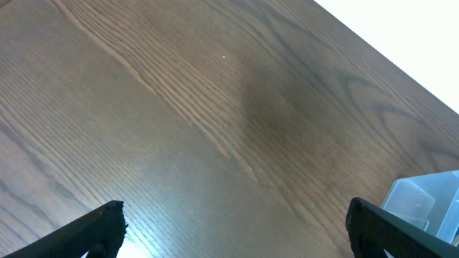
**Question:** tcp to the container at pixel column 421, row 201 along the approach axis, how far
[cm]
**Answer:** About 22.9 cm.

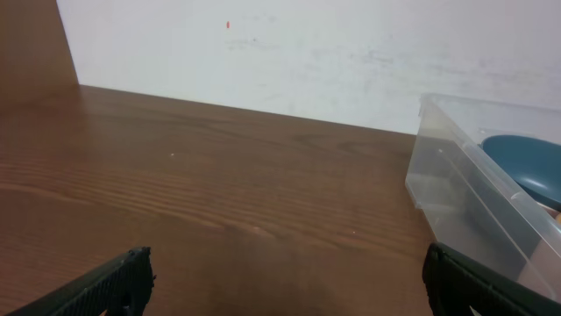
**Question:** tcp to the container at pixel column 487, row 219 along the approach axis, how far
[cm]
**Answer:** About 13.1 cm.

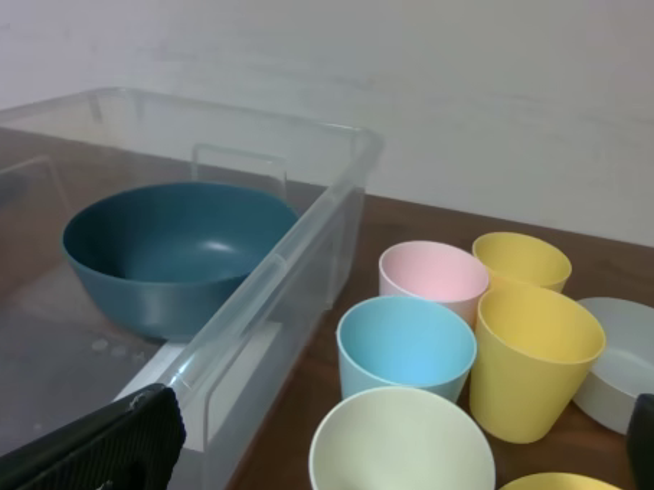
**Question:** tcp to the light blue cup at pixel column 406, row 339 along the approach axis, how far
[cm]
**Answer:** About 17.6 cm.

